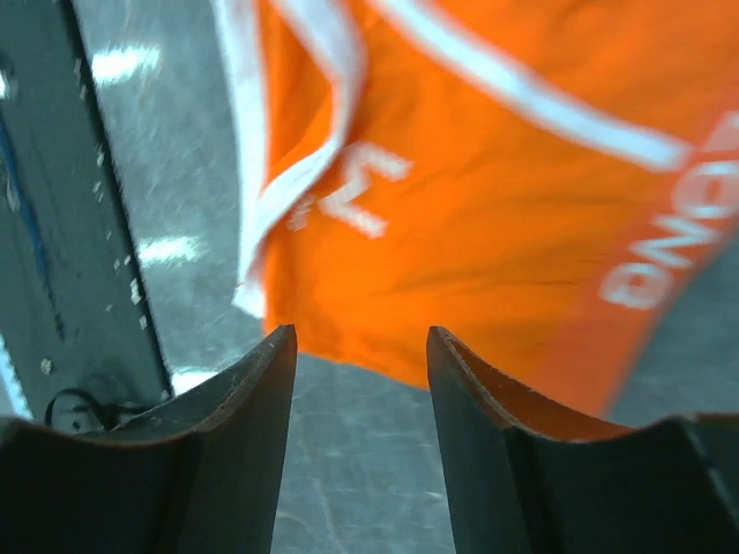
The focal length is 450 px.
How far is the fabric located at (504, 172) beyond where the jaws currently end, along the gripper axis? 6.4 cm
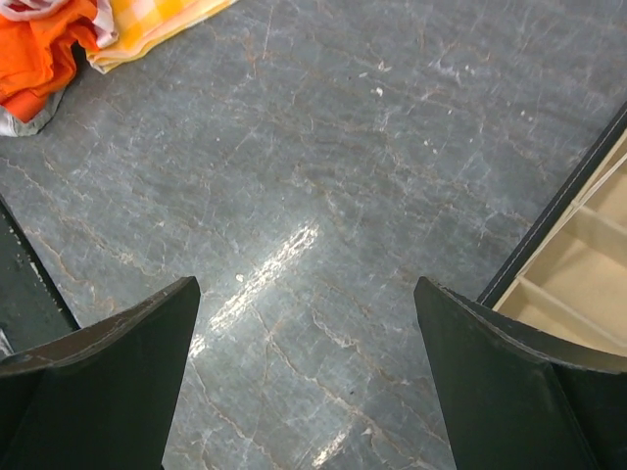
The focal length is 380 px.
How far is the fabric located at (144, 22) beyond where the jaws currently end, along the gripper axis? 36.8 cm
